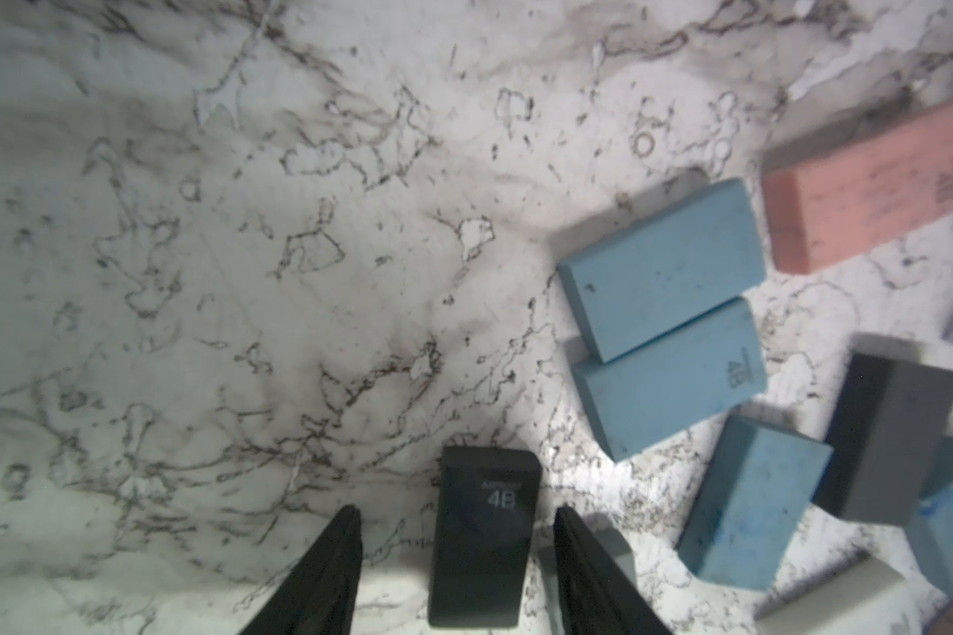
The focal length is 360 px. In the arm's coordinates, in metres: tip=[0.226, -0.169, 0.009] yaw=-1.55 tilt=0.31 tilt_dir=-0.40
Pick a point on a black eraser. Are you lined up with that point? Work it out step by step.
Black eraser: at (483, 550)
Spot straight below the gripper: (452, 523)
Offset right in the picture ~ 0.006 m
Offset up in the picture ~ 0.000 m
Picture right, in the arm's axes = (cos(yaw), sin(yaw)) = (cos(-1.55), sin(-1.55)) = (0.021, -1.000)
Picture up, in the arm's axes = (-sin(yaw), cos(yaw)) = (1.000, 0.021)
Move = offset right * picture right + offset up * picture up = 0.006 * (0.021, -1.000) + 0.000 * (1.000, 0.021) = (0.000, -0.006) m
Target = tip + move = (0.226, -0.169) + (0.000, -0.006) = (0.226, -0.175) m
Distance to move = sqrt(0.000**2 + (-0.006)**2) = 0.006 m
Lined up (within 0.02 m)? 0.006 < 0.02, so yes
